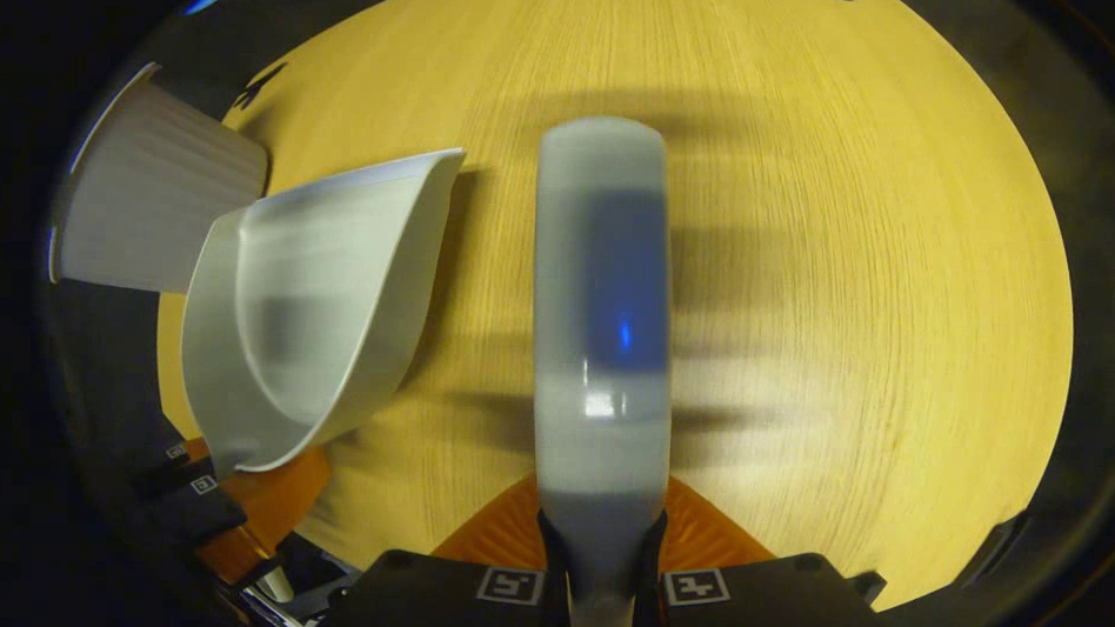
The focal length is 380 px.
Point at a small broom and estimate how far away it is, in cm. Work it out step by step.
Pixel: (601, 319)
Edges: (535, 423), (670, 421)
Size in pixels = √((670 - 535)² + (423 - 421)²) = 135 px
Physical size ≈ 3.6 cm
Depth = focal length · physical size / size in pixels = 380 · 3.6 / 135 = 10.1 cm
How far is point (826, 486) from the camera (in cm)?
14.5
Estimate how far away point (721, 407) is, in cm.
15.8
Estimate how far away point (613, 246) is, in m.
0.09
